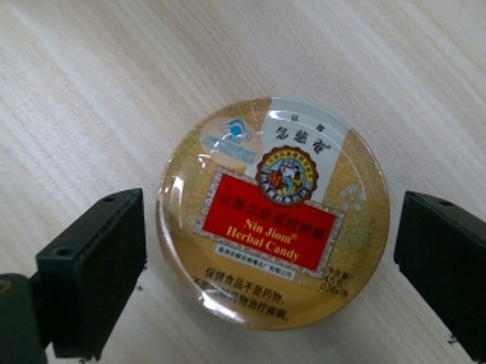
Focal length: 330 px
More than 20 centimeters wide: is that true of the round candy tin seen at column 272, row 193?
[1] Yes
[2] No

2

